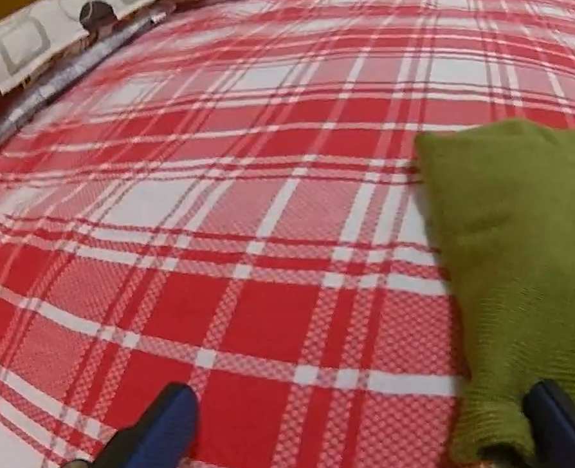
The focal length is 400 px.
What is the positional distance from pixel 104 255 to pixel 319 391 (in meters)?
0.133

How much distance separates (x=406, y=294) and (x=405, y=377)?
3.3cm

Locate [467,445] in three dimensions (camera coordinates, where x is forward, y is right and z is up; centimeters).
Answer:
(8.2, 4.4, -5.4)

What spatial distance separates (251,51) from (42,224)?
262mm

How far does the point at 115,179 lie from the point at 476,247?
220mm

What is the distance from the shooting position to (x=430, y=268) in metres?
0.140

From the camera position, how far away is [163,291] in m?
0.161

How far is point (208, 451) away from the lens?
108 mm

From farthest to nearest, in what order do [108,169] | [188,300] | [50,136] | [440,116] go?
[50,136] → [108,169] → [440,116] → [188,300]

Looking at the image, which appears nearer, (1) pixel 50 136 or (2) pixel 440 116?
(2) pixel 440 116

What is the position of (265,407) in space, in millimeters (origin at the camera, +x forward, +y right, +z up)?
(115, -8, -53)

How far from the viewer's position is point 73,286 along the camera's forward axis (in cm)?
17.6

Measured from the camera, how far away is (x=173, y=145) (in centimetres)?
26.0

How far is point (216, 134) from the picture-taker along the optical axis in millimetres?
257

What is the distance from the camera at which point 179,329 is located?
0.477ft

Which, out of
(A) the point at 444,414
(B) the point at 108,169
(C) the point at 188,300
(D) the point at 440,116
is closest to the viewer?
(A) the point at 444,414

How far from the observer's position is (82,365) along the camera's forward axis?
142mm

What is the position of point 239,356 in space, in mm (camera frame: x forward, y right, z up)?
(131, -17, -41)

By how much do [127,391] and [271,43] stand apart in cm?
36.3

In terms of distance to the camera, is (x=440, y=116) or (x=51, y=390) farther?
(x=440, y=116)

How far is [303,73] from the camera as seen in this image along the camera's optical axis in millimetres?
303

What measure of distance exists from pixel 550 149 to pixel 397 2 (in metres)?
0.435

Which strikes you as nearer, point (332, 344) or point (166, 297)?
point (332, 344)
